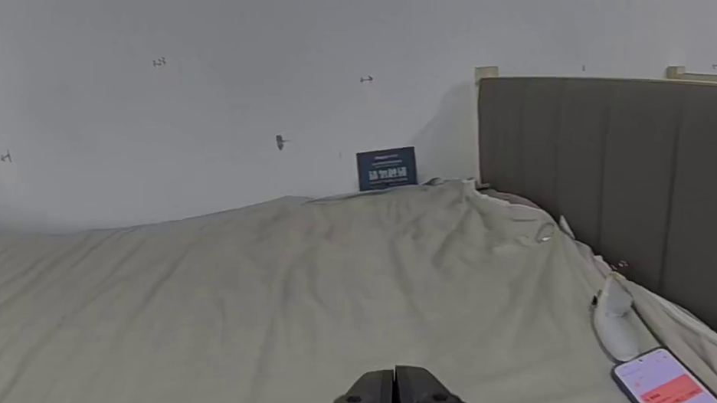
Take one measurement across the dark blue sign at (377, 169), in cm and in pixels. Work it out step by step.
Physical span ≈ 17.7 cm
Edge pixels: (357, 172), (415, 165)
Span in pixels = √((415 − 357)² + (172 − 165)²) = 58 px
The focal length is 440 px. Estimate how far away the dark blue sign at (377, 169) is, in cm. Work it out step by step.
Distance = focal length × physical span / span in pixels = 440 × 17.7 / 58 = 134.3 cm
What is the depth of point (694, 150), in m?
0.44
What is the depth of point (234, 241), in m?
0.93
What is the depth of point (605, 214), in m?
0.63
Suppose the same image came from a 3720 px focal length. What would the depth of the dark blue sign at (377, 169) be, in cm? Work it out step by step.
Distance = focal length × physical span / span in pixels = 3720 × 17.7 / 58 = 1135.2 cm
